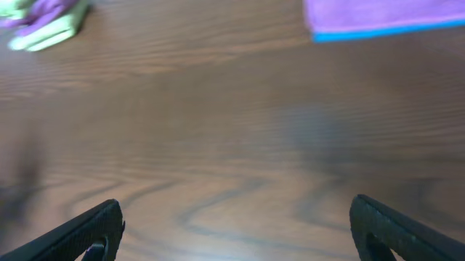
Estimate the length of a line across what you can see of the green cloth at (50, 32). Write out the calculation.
Physical size ≈ 16.9 cm
Endpoints: (21, 49), (85, 13)
Size in the image = √((85 − 21)² + (49 − 13)²) = 73 px
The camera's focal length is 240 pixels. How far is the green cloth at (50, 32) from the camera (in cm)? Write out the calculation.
Depth = focal length × physical size / size in the image = 240 × 16.9 / 73 = 55.6 cm
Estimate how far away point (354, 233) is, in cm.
9.2
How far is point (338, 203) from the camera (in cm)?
23.1
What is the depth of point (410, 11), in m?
0.266
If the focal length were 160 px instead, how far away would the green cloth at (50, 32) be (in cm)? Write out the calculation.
Depth = focal length × physical size / size in the image = 160 × 16.9 / 73 = 37.0 cm
